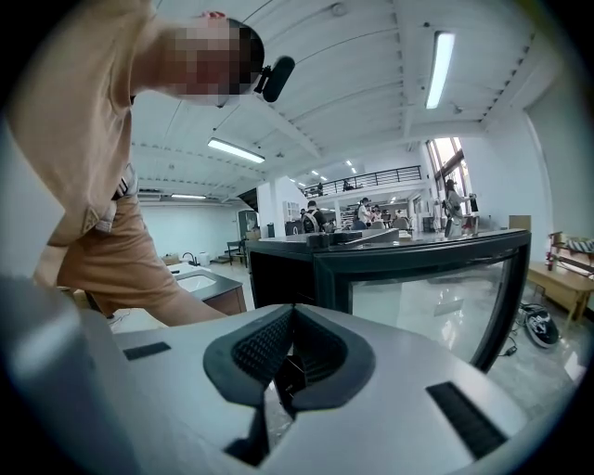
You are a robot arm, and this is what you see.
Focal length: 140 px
Measured from the camera, the point at (x=382, y=134) is 2.3 metres away.
Comparing how far the point at (x=232, y=234) and the point at (x=298, y=256) are from the camera, the farther is the point at (x=232, y=234).
From where the picture was taken, the point at (x=250, y=175) is about 3.8 metres away.
Going straight from the point at (x=298, y=256) to the point at (x=194, y=207) covers 6.0 metres.
The camera sees the point at (x=277, y=160) at a depth of 3.4 metres.
